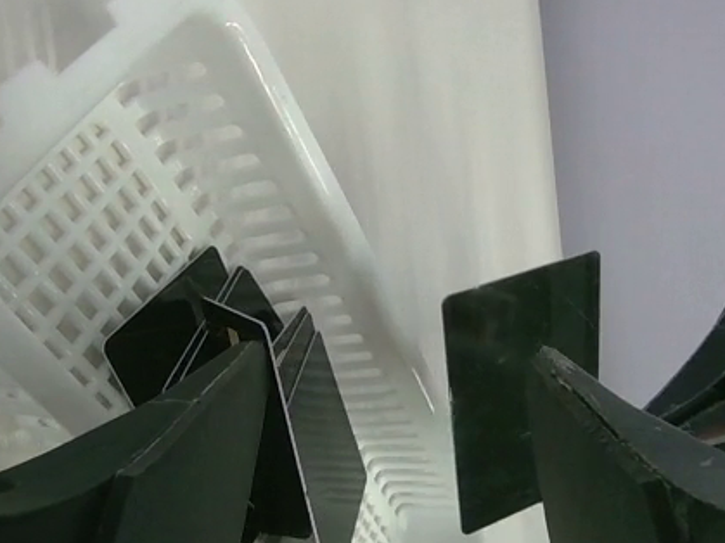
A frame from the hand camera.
- Along the viewing direction, how far away is the tray at (154, 121)?
A. 0.363 m
B. 0.098 m
C. 0.189 m
D. 0.051 m
- C
- Which is closer to the camera if you compare the spot at (577, 514) and the spot at (528, 357)?
A. the spot at (528, 357)
B. the spot at (577, 514)
- B
- what is distance of the spot at (225, 428) to the camera
A. 0.328 m
B. 0.119 m
C. 0.072 m
D. 0.198 m
- B
- what's the real distance the tray at (154, 121) to the spot at (528, 357)
A. 0.126 m
B. 0.342 m
C. 0.208 m
- A
